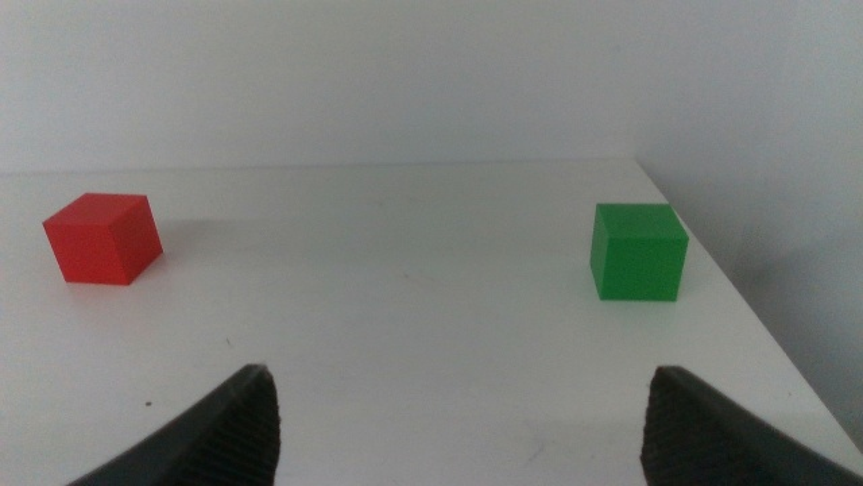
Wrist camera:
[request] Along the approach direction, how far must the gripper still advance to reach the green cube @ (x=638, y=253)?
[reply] Roughly 275 mm
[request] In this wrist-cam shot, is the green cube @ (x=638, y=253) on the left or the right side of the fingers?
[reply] Right
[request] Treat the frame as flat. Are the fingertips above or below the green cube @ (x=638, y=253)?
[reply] Below
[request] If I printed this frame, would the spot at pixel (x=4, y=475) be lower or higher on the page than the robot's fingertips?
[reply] Lower
